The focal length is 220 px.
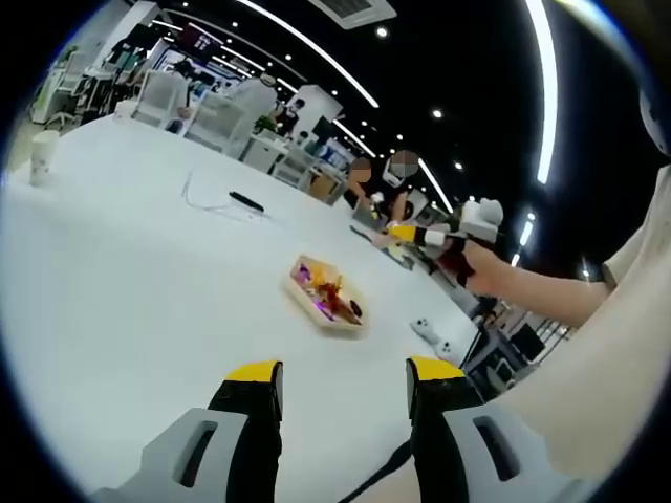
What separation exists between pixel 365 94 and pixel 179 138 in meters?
3.975

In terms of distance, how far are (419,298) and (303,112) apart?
5326 mm

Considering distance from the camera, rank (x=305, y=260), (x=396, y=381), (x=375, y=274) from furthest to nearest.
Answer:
1. (x=375, y=274)
2. (x=305, y=260)
3. (x=396, y=381)

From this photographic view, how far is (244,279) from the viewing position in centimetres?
35.6

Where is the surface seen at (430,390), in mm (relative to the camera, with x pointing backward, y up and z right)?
(-74, -54, 37)

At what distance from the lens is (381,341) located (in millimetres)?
477

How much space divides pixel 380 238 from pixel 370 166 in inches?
60.05

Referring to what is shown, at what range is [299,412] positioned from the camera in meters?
0.218

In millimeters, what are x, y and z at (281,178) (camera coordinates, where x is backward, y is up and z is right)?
(-2935, 1113, -834)

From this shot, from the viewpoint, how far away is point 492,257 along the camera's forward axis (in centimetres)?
28.9

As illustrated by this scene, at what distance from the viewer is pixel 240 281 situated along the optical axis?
34.5cm

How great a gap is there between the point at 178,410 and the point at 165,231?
0.958 feet

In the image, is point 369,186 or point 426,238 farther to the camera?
point 369,186

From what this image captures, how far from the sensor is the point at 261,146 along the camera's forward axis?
2.459 meters

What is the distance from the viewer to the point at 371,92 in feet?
11.302

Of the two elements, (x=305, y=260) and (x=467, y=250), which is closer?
(x=467, y=250)

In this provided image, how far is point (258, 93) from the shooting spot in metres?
1.538
